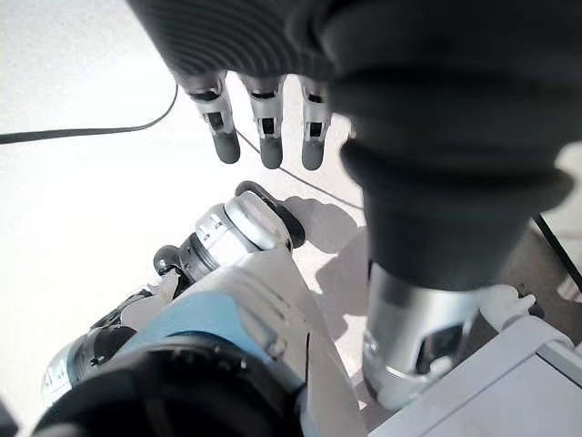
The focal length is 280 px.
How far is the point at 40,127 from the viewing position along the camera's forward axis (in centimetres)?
59.0

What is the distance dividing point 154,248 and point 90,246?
0.479 ft

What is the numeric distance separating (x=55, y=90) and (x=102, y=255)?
35.0cm

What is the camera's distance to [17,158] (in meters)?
0.602

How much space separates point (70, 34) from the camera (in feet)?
1.837

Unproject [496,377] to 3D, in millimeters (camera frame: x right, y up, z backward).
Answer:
(379, -258, -497)

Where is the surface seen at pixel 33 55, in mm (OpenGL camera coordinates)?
(-508, 357, -565)

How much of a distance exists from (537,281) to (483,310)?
0.443ft

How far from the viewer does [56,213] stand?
0.623m

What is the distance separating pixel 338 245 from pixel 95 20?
2.213 feet

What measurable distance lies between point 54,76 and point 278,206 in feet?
1.711

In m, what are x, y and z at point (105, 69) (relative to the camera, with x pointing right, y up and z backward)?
(-0.363, 0.332, -0.572)

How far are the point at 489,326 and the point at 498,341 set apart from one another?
0.297ft

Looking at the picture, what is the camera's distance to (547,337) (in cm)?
48.6

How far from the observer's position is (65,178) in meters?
0.610

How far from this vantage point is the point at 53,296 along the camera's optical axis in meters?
0.659

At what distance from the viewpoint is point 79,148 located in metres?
0.598

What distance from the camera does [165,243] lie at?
2.056 feet
